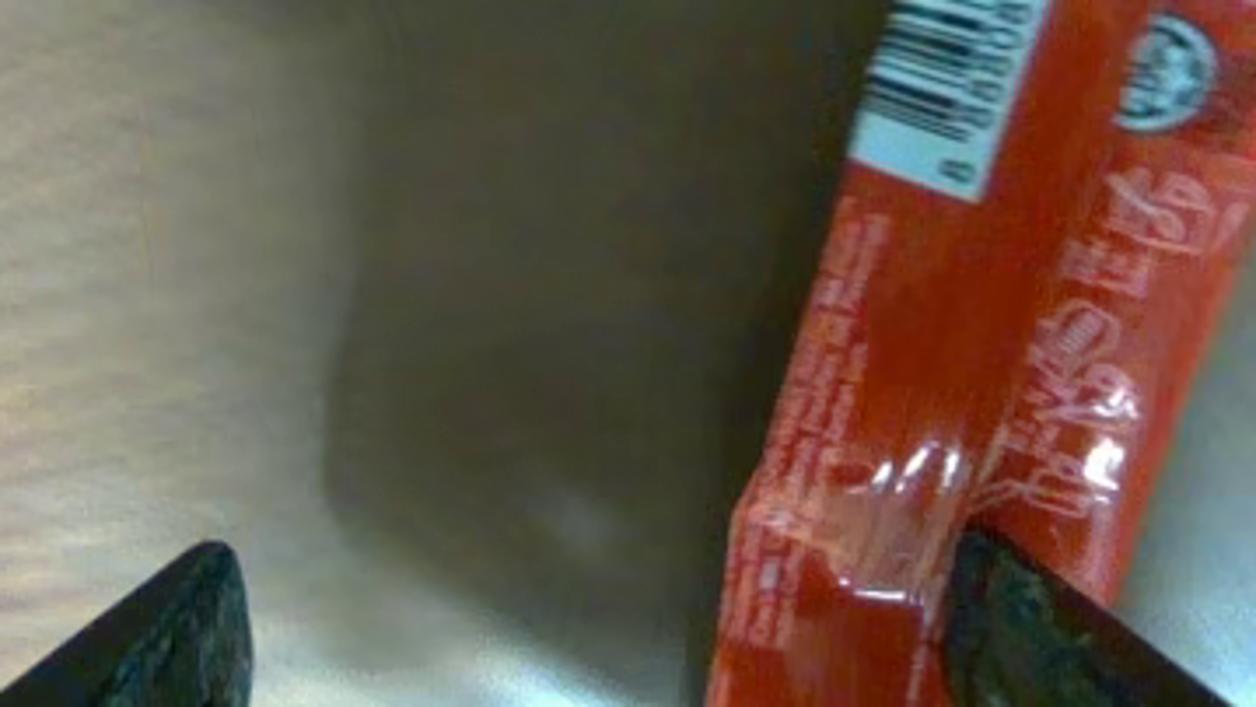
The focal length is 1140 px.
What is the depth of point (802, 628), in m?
0.095
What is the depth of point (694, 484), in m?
0.105
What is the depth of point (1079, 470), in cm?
8.8
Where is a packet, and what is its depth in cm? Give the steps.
Location: (1051, 201)
Edge pixels: (847, 172), (1208, 324)
Apparent size = sqrt((1208 - 847)**2 + (324 - 172)**2) = 392 px
True size ~ 3.0 cm
Depth = focal length * true size / apparent size = 1140 * 3.0 / 392 = 8.7 cm
